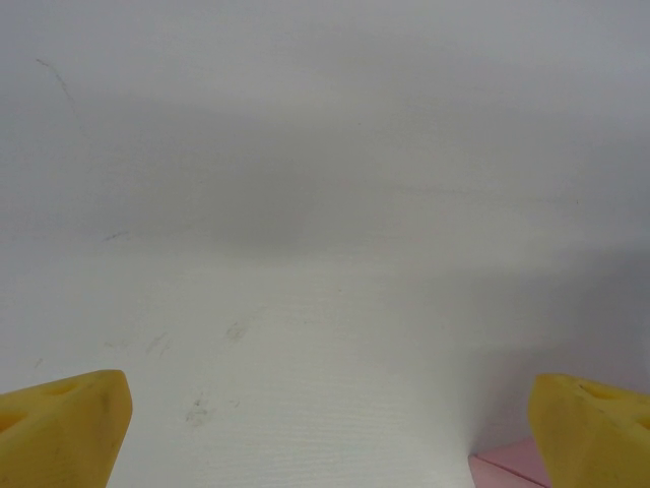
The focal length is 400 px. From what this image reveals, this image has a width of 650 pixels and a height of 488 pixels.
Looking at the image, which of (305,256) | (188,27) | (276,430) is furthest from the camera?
(188,27)

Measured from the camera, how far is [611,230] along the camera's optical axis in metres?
0.314

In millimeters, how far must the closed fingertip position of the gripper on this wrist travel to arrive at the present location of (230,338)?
170

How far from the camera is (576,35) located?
14.43 inches

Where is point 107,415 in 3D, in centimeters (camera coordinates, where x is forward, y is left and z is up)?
(8.5, 4.6, -3.7)

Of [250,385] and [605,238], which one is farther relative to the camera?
[605,238]

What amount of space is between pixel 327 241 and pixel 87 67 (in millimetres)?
215

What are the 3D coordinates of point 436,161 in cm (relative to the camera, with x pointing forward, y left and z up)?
(30.7, -8.8, 6.4)

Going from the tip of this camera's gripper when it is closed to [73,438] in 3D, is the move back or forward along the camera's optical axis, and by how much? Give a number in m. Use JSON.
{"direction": "back", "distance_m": 0.018}

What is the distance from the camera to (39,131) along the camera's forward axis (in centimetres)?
26.8

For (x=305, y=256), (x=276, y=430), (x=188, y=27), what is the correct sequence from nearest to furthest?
(x=276, y=430), (x=305, y=256), (x=188, y=27)

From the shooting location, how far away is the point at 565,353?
11.02 inches

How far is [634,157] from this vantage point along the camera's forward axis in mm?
337

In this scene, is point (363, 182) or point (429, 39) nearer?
point (363, 182)

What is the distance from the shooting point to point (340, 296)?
268mm

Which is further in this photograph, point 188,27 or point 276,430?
point 188,27

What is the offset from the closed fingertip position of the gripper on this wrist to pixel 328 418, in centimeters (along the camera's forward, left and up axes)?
(15.3, -0.2, -7.3)

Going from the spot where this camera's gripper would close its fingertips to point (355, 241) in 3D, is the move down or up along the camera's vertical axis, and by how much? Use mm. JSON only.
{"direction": "up", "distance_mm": 36}

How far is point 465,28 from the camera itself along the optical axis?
1.143 ft

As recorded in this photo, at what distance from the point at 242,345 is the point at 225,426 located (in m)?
0.048

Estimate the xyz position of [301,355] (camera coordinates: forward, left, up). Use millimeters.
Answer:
(254, 13, -71)

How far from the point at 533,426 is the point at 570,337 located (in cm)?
23.2

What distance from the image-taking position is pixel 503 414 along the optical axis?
0.262 meters

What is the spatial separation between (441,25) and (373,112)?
0.114 meters

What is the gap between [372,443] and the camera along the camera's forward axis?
0.804 feet

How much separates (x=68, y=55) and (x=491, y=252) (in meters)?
0.341

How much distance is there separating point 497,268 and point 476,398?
0.092m
